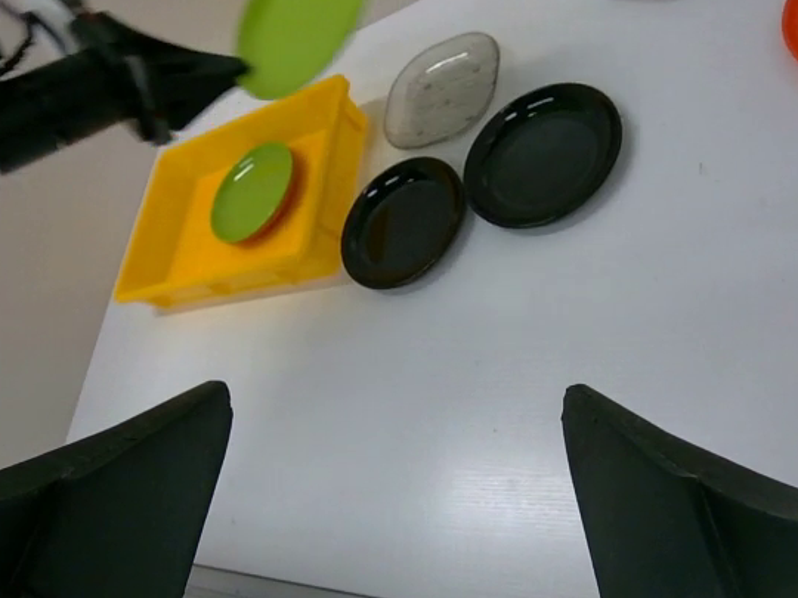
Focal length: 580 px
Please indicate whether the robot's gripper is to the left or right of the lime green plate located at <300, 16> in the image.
right
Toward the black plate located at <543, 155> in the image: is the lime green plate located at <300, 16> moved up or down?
down
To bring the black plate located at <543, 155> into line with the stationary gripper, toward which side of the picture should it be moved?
left
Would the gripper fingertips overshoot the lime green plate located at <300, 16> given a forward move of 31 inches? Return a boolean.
true
